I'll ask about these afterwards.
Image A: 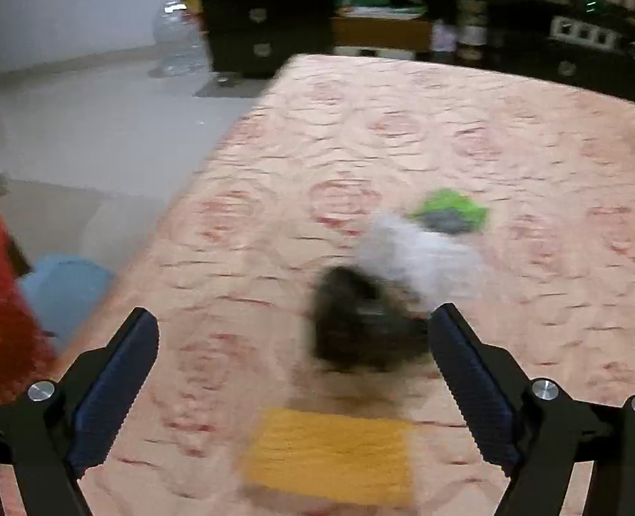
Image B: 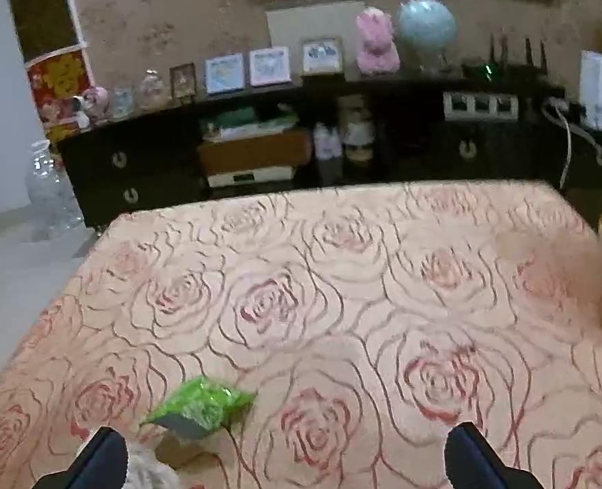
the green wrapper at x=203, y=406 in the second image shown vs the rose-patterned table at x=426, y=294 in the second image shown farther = rose-patterned table
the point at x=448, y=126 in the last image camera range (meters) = 1.156
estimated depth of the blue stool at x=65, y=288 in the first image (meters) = 0.417
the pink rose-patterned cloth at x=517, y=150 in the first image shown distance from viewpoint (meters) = 0.370
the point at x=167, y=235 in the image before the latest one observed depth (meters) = 0.308
